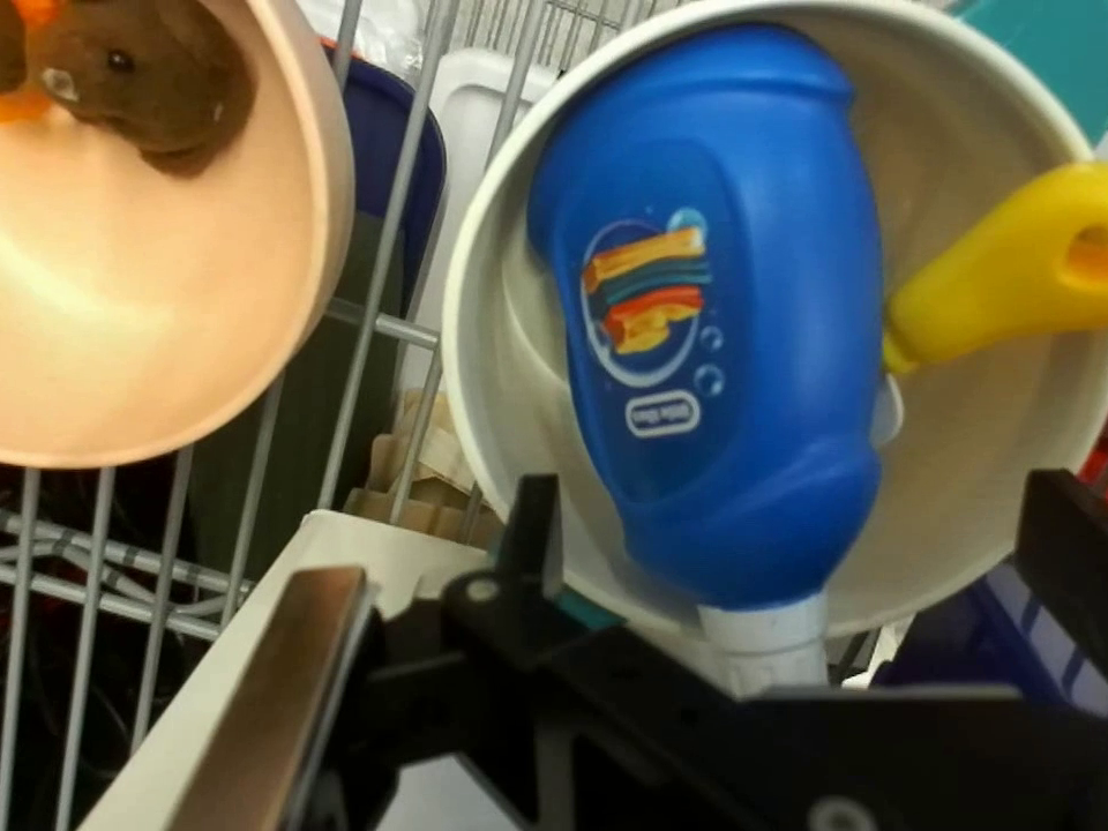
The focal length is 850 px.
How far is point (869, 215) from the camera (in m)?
0.149
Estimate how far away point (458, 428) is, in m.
0.162
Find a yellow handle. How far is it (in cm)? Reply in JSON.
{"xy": [1037, 266], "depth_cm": 13.9}
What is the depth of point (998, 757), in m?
0.086
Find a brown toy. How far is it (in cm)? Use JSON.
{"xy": [154, 81], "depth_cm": 16.7}
